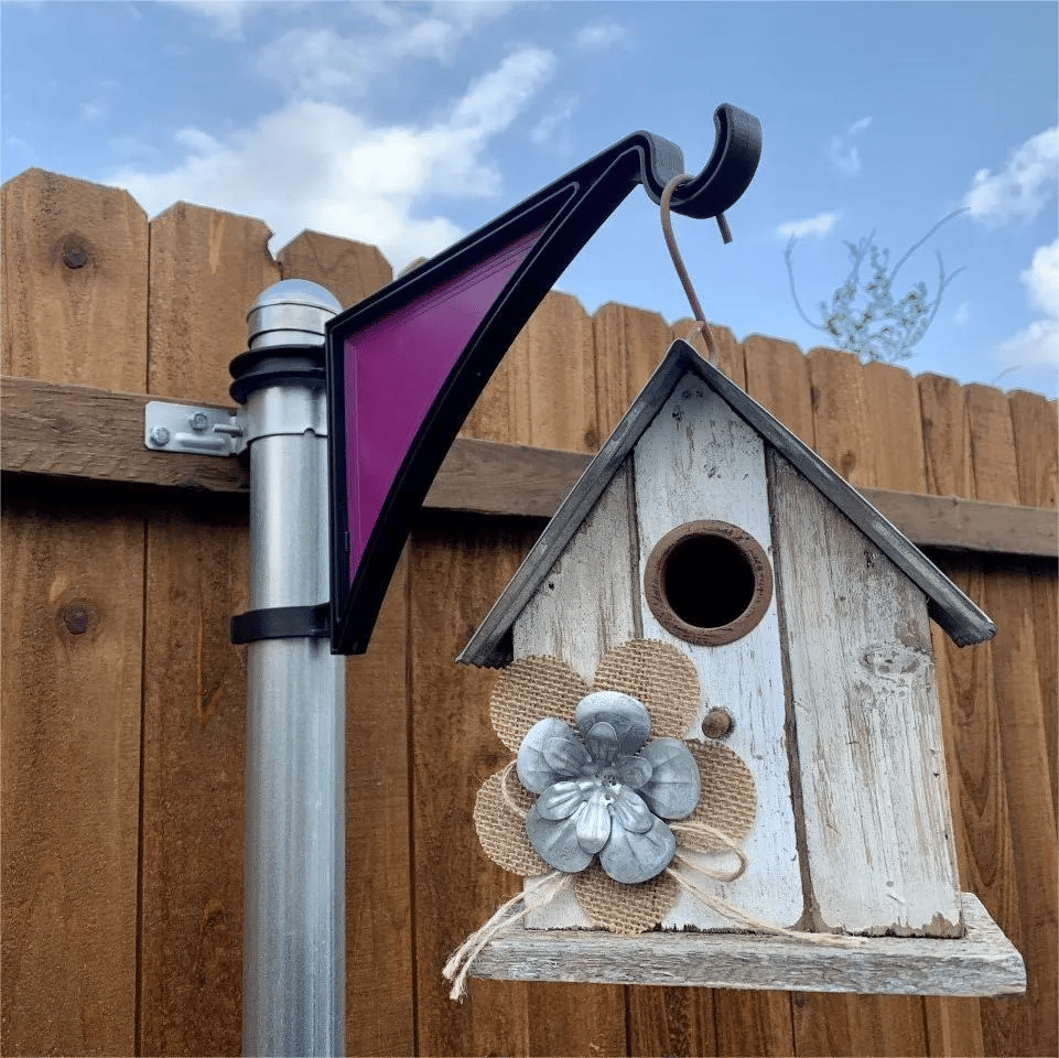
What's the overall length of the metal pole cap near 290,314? That's around 6.0cm.
